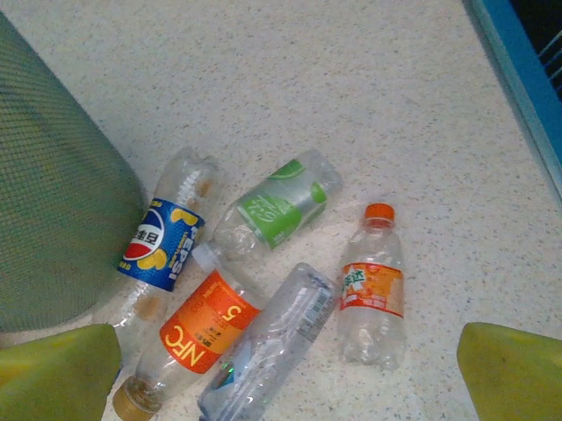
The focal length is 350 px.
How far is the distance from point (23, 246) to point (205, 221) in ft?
0.62

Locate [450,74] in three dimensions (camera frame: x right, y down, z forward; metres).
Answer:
(0.214, -0.178, 0.433)

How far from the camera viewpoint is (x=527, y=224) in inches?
14.58

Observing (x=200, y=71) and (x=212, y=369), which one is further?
(x=200, y=71)

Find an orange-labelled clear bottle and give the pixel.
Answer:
[205, 324]

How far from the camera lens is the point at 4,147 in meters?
0.18

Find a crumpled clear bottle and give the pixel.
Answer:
(272,342)

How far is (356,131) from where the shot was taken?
0.41m

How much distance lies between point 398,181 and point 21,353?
1.227 ft

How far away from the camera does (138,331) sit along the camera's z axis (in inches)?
12.21

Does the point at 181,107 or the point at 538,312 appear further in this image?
the point at 181,107

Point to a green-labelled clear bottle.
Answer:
(277,206)

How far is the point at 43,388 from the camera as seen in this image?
0.216 ft

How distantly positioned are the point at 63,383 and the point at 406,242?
346 millimetres

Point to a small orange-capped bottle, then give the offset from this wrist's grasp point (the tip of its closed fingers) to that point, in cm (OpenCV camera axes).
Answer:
(373, 293), offset (7.8, 3.5, 20.6)

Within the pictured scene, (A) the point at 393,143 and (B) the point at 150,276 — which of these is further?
(A) the point at 393,143

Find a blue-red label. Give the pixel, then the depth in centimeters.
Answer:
(162,246), 31.5 centimeters

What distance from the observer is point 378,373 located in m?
0.33

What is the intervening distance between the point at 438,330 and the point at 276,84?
0.34 meters

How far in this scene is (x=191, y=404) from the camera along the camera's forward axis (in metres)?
0.33

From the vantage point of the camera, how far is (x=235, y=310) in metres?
0.29

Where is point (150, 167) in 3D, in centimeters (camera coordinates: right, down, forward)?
(-15.5, -5.4, 40.4)
